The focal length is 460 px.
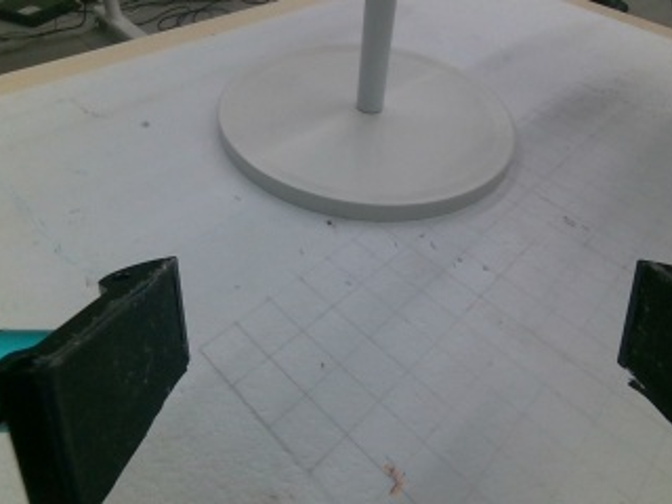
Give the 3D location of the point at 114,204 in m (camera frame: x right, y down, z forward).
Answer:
(-0.124, -0.027, 0.261)

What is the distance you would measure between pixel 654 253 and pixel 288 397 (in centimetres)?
22.5

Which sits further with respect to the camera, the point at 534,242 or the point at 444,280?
the point at 534,242

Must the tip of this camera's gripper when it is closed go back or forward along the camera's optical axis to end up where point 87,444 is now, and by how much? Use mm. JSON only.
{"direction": "back", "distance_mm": 50}

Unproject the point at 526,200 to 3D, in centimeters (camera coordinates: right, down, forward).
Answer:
(12.1, -3.3, 28.3)

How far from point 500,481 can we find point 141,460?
0.135m

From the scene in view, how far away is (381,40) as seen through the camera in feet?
0.927

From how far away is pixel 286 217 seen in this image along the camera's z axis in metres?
0.261

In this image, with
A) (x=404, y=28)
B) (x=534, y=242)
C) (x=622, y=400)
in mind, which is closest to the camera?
(x=622, y=400)

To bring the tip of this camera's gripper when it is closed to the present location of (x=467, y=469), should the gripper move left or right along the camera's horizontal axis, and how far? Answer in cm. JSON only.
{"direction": "right", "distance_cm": 3.6}

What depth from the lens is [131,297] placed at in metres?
0.076

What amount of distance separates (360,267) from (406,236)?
0.118 feet

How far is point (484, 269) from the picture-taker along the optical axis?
24.2 cm

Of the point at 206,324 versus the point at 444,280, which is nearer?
the point at 206,324

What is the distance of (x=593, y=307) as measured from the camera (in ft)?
0.748

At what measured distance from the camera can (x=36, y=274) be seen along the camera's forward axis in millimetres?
226

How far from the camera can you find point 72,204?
0.851ft

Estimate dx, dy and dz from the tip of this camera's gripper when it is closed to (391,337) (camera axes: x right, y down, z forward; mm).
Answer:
(11, 32, 98)

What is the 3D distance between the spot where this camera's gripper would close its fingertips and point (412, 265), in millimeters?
131

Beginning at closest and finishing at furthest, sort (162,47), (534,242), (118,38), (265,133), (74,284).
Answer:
(74,284) < (534,242) < (265,133) < (162,47) < (118,38)

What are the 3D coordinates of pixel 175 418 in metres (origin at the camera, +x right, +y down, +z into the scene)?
(-0.063, 0.066, 0.181)

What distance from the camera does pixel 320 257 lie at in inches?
9.52

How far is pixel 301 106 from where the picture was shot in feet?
1.054

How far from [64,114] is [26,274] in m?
0.143

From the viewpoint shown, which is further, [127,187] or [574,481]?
[127,187]

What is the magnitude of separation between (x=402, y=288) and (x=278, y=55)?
9.39 inches

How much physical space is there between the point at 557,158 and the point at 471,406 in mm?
208
